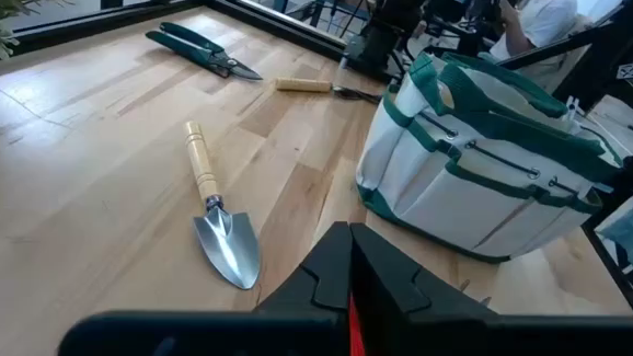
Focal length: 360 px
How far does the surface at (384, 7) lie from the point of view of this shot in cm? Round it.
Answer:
65 cm
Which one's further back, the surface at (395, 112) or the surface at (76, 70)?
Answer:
the surface at (76, 70)
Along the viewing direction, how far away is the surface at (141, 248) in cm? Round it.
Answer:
24 cm
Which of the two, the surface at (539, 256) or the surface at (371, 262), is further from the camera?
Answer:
the surface at (539, 256)
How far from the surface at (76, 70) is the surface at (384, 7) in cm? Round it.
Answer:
51 cm
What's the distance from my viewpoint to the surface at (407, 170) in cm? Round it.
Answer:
32 cm
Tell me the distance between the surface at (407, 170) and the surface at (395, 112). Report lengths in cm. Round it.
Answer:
5 cm
